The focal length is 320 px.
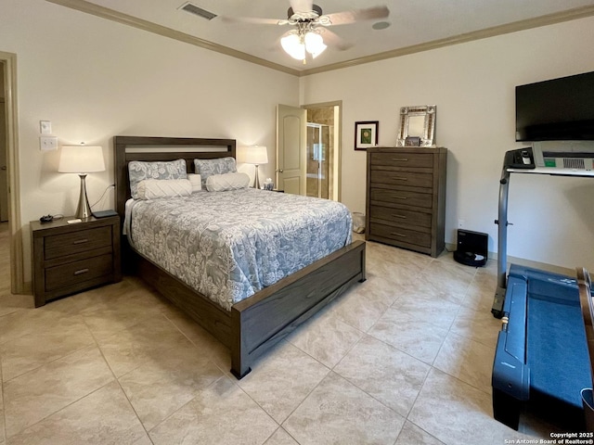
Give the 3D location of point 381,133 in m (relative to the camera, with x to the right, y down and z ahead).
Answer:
(1.28, -1.34, 4.85)

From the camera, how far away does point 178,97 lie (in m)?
4.02

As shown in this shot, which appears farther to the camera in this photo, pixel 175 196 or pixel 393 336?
pixel 175 196

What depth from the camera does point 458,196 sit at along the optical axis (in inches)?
166

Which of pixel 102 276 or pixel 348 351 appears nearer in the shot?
pixel 348 351

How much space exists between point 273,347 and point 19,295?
254 cm

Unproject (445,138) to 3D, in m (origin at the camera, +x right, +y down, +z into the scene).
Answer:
(1.94, -1.10, 4.23)

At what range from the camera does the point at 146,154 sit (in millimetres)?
3746

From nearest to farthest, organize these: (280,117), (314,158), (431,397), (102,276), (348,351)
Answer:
1. (431,397)
2. (348,351)
3. (102,276)
4. (280,117)
5. (314,158)

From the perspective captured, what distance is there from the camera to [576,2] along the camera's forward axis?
9.96 feet

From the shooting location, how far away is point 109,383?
74.0 inches

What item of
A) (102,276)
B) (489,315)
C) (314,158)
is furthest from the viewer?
(314,158)

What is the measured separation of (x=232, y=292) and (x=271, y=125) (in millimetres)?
3909

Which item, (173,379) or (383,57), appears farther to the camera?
(383,57)

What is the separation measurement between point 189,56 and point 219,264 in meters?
3.23

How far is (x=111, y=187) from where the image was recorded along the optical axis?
3.55 metres

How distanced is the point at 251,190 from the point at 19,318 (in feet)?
8.28

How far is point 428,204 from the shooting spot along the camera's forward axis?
4.02 metres

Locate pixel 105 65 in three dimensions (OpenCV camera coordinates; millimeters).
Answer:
(-1990, -1634, 3344)

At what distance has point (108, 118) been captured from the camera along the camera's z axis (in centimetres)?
344

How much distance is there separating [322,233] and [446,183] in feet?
7.94

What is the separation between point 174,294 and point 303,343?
1113mm

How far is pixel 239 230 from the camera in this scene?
211 cm
